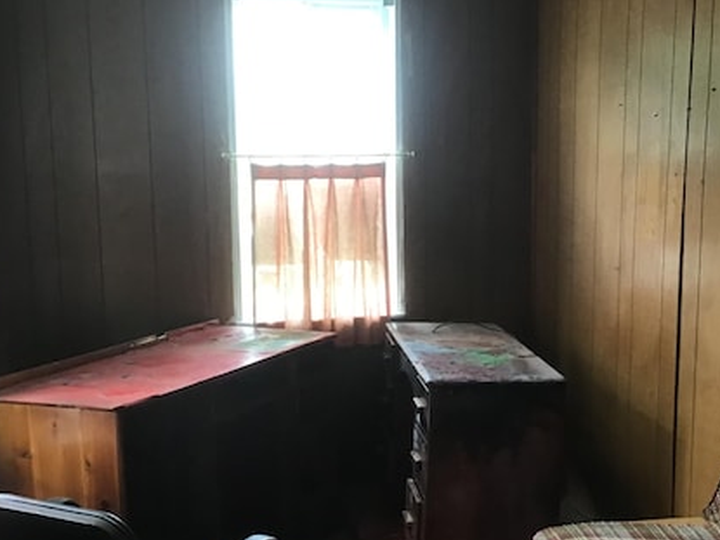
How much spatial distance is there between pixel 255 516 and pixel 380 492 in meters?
0.77

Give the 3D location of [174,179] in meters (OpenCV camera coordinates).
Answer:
(-0.76, -0.37, 3.68)

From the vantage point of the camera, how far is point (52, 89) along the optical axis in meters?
3.55

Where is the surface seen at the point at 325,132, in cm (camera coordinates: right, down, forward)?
(-15, -59, 378)

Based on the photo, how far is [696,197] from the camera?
8.95 ft

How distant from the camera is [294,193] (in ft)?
12.3

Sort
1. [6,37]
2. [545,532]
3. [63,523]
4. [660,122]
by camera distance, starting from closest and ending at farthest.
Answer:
[63,523]
[545,532]
[660,122]
[6,37]

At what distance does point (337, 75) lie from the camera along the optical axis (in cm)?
376

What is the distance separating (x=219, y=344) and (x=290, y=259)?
571 millimetres

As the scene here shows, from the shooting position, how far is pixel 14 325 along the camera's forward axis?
357cm

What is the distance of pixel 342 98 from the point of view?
3786mm

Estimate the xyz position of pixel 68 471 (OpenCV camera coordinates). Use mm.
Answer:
(-839, 582, 2582)

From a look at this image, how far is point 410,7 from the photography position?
378cm

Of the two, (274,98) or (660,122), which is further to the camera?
(274,98)

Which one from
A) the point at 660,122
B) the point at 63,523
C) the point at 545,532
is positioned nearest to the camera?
the point at 63,523

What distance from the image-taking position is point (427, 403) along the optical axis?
9.29 ft

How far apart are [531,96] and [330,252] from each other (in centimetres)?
116

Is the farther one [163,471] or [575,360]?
[575,360]

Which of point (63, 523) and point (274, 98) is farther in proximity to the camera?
point (274, 98)

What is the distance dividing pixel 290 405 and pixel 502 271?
1216 mm

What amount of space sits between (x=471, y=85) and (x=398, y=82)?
33cm

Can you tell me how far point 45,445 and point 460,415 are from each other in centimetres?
125

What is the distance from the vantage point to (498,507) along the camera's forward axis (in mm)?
2845
